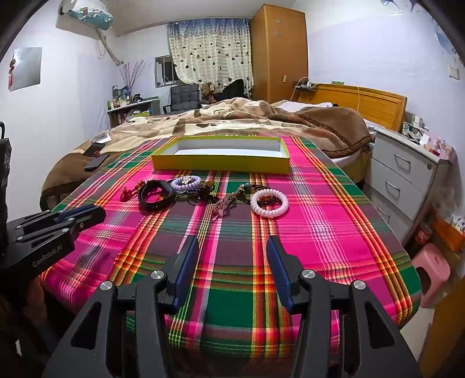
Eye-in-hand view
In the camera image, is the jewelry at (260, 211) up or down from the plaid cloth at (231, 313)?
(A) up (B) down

A

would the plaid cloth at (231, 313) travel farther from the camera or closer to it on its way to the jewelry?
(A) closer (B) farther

B

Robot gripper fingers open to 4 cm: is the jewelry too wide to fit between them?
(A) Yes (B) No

A

